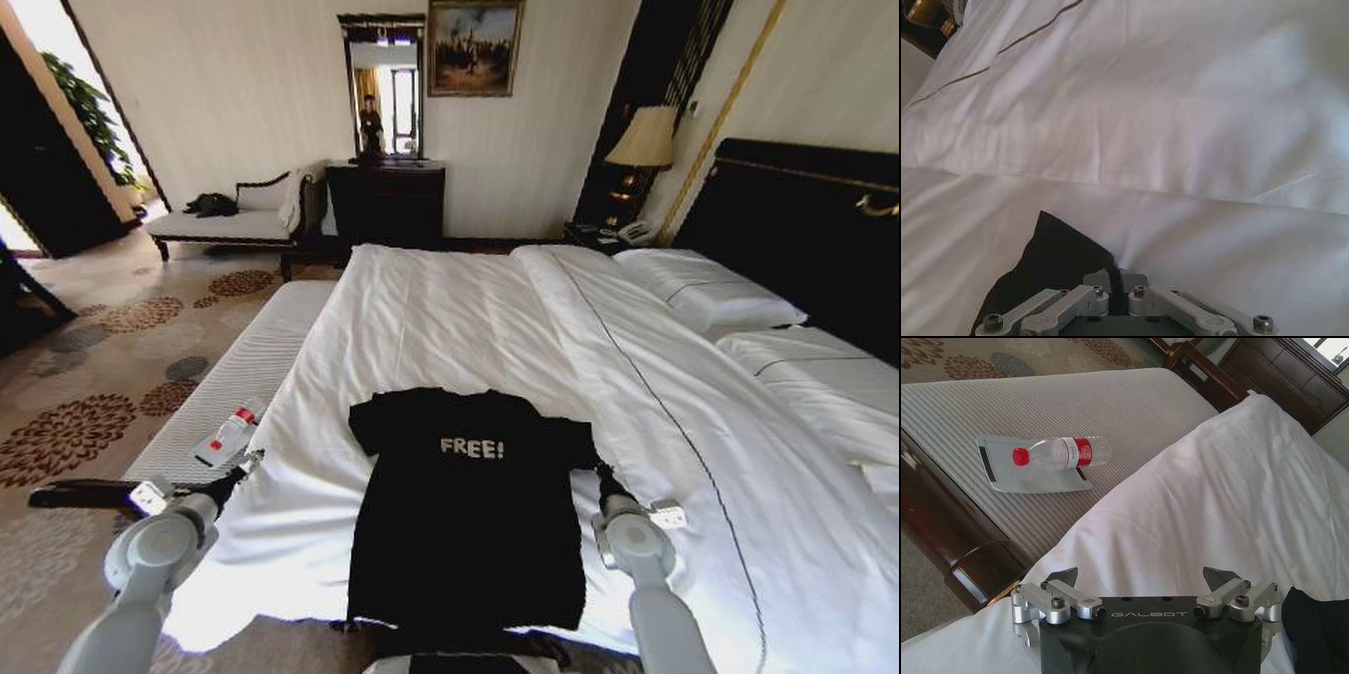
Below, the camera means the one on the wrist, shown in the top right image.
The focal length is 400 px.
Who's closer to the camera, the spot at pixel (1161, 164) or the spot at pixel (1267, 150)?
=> the spot at pixel (1267, 150)
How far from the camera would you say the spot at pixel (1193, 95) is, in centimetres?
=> 23.8 cm
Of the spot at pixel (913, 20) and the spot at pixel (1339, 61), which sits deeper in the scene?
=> the spot at pixel (913, 20)
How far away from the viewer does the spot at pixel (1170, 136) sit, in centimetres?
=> 24.8 cm
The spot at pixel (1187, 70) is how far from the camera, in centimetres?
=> 24.6 cm
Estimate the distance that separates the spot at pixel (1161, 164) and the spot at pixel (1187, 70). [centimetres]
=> 5.8 cm
